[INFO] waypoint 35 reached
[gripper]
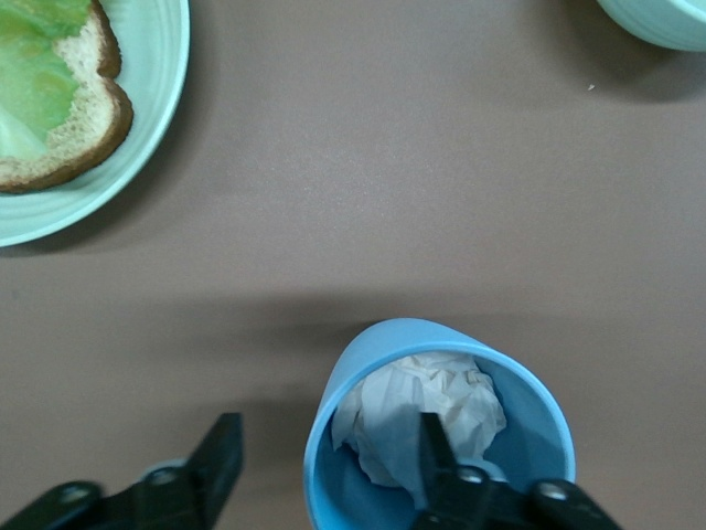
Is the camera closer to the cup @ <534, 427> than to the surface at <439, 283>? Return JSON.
{"result": true}

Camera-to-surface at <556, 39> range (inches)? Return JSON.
{"result_in": 8.5}

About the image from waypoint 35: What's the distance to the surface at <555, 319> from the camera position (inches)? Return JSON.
{"result_in": 8.9}

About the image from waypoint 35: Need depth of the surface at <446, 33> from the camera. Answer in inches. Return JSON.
{"result_in": 8.5}

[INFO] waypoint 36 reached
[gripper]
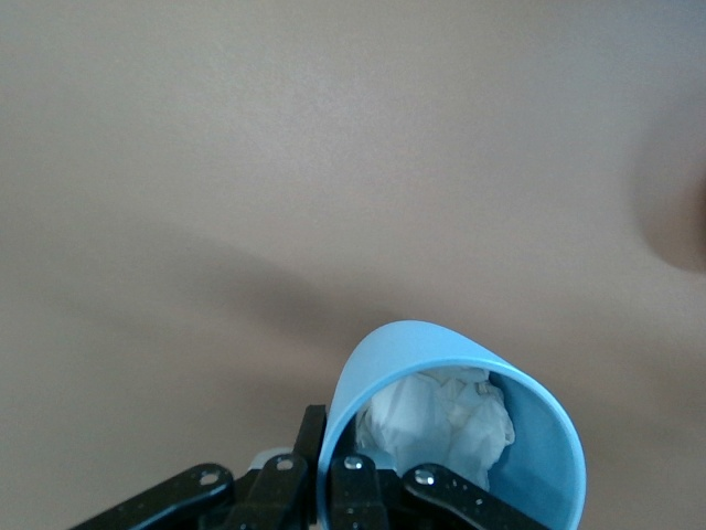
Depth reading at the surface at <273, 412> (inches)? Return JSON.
{"result_in": 12.4}

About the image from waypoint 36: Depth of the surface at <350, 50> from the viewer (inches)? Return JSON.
{"result_in": 11.0}

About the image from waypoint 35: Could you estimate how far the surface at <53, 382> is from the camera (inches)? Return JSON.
{"result_in": 8.5}

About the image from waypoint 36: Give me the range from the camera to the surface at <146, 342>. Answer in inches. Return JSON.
{"result_in": 11.9}

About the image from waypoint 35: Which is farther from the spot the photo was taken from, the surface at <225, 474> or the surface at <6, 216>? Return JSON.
{"result": "surface at <6, 216>"}

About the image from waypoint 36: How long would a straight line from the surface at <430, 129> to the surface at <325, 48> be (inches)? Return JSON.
{"result_in": 3.4}

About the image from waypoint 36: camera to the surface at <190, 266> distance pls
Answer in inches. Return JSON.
{"result_in": 11.7}

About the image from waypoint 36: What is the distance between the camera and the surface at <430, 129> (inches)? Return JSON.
{"result_in": 11.4}

